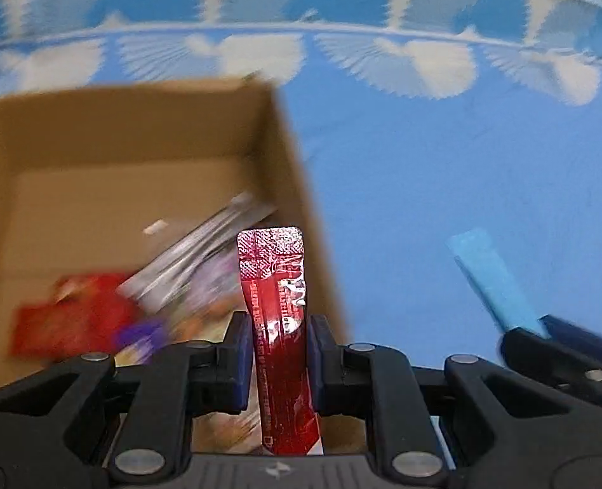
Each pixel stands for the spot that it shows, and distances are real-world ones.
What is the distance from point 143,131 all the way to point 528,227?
0.446 metres

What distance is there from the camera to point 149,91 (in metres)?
0.404

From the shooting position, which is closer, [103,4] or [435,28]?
[103,4]

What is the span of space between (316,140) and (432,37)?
35.0 cm

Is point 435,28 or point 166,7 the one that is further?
point 435,28

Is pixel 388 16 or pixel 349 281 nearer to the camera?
pixel 349 281

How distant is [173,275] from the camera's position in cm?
36.4

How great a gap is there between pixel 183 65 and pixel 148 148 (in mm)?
216

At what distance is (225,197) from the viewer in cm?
46.4

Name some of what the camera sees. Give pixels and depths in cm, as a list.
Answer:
- bedsheet (548,192): 55.9 cm

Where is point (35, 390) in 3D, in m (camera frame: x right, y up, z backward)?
(-0.051, -0.029, -0.078)

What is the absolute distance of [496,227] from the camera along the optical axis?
516mm

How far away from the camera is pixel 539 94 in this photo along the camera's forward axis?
68.7cm

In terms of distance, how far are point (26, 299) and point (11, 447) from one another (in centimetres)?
36.4

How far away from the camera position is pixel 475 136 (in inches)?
23.70

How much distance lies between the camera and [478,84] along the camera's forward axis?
2.213 ft

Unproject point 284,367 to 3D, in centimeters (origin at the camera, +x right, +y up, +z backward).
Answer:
(-0.5, -3.9, -14.8)

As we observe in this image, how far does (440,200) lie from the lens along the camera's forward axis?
0.529 meters
